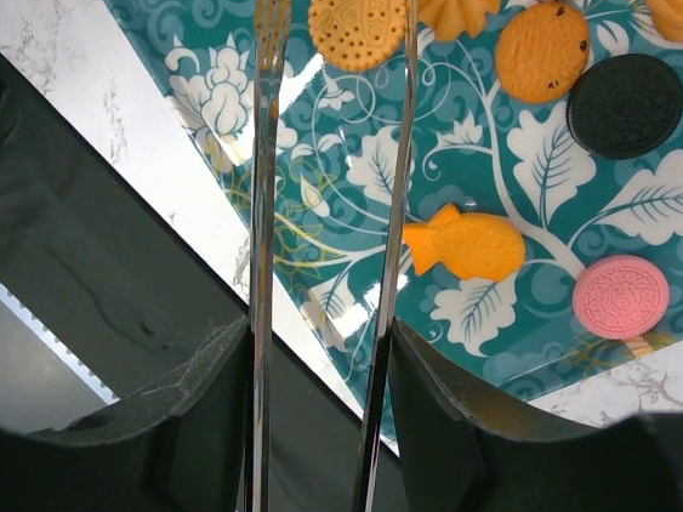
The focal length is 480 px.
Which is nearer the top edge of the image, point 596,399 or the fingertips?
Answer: The fingertips are nearer the top of the image than point 596,399.
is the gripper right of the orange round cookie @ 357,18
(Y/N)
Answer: N
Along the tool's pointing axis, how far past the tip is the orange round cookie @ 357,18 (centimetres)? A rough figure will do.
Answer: About 15 centimetres along the axis.
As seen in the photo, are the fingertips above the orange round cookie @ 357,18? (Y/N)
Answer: N.
